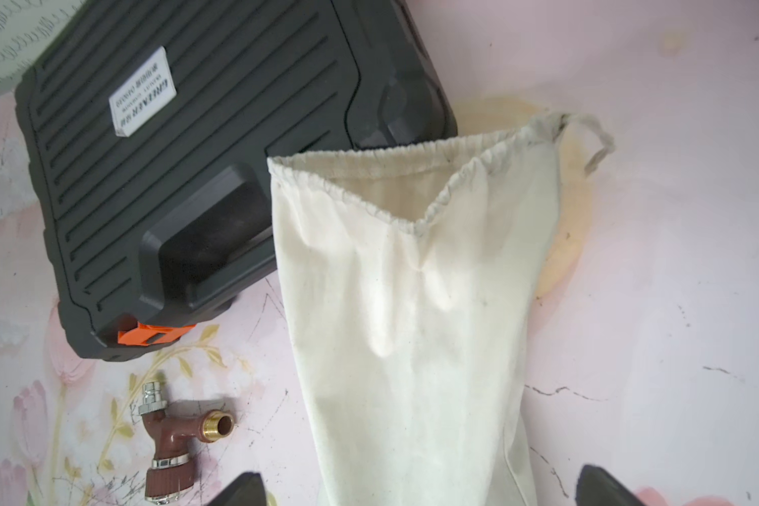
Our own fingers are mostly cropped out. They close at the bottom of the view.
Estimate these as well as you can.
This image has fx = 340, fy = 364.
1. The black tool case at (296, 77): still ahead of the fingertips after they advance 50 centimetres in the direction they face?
no
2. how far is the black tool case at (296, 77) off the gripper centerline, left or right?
Looks like 0.079 metres to the left.
